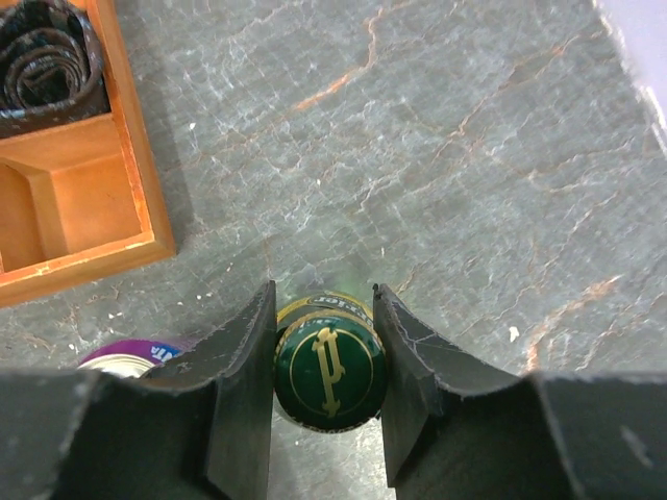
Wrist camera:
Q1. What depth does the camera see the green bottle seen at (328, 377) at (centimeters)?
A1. 9.4 cm

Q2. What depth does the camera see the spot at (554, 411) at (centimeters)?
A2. 3.4 cm

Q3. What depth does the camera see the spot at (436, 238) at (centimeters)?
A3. 31.0 cm

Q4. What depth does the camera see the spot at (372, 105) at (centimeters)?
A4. 32.8 cm

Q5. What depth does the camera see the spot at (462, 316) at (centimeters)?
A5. 29.9 cm

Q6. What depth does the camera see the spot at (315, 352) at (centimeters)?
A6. 9.5 cm

